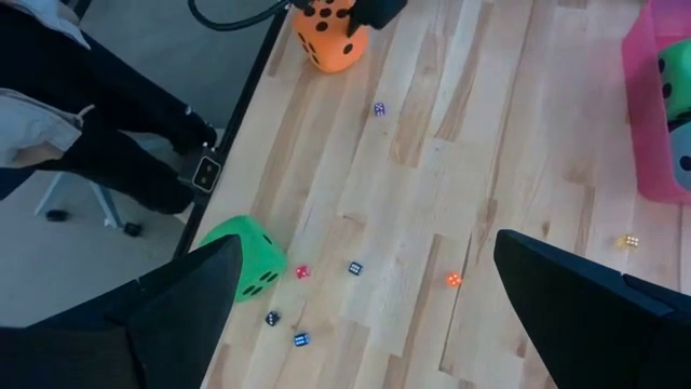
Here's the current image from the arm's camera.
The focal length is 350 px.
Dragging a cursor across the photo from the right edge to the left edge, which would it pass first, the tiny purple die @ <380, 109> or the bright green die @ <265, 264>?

the tiny purple die

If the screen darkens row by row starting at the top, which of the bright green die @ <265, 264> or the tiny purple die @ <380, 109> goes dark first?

the tiny purple die

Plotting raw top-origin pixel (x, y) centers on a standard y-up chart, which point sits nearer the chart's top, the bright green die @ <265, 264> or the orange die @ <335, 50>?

the bright green die

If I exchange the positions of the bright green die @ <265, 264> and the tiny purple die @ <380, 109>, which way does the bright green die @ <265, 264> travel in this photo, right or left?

right

